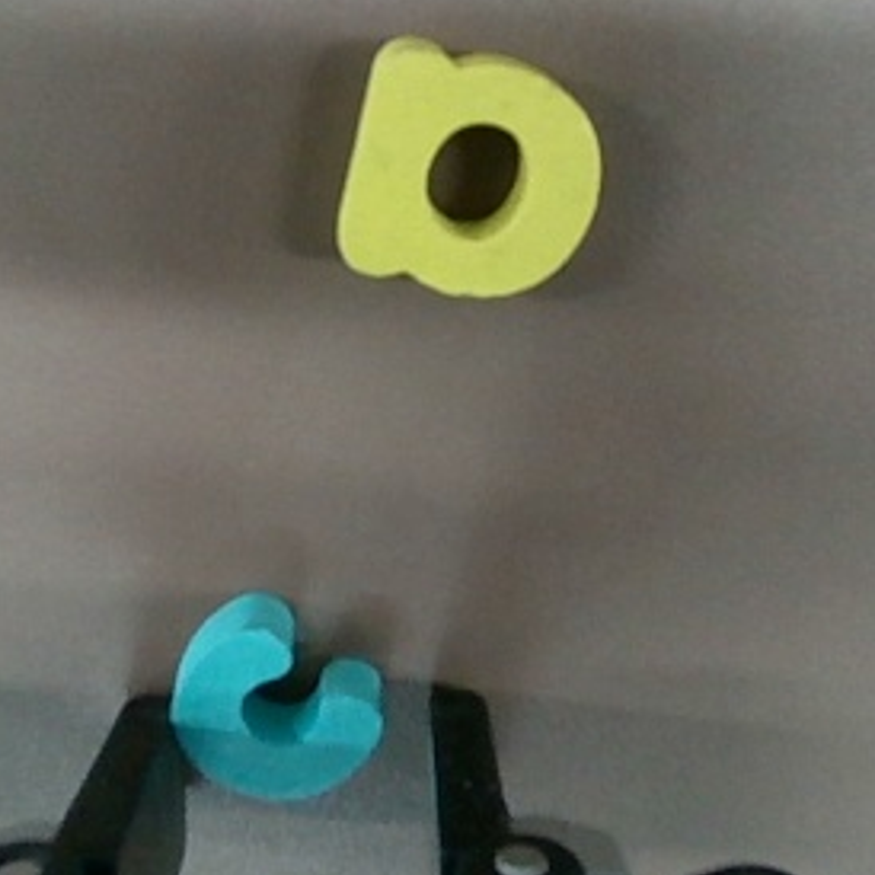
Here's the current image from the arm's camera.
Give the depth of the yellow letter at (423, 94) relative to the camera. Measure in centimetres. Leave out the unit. 12.2
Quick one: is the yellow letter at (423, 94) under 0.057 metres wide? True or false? True.
